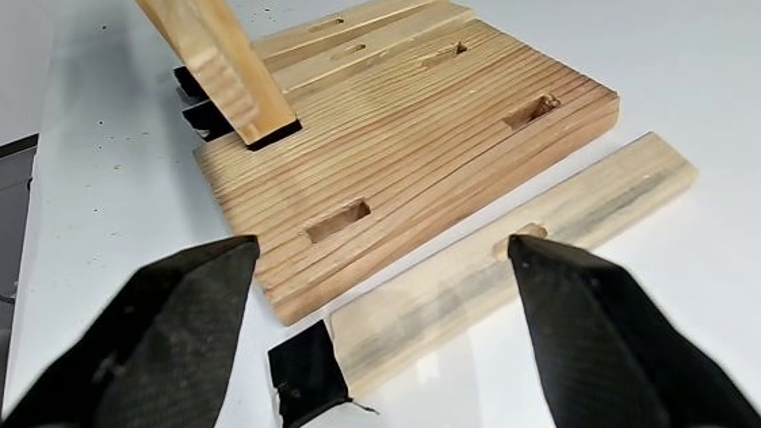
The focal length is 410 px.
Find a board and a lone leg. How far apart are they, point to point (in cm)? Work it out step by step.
Board: at (421, 137), depth ≈ 22.8 cm
Lone leg: at (451, 301), depth ≈ 17.3 cm
Gap across the image ≈ 8.1 cm
Depth gap = 22.8 - 17.3 = 5.5 cm
Distance = √(gap across the image² + depth gap²) = √(8.1² + 5.5²) = 9.8 cm
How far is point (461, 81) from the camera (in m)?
0.253
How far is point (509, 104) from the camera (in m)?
0.234
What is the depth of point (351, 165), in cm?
22.0
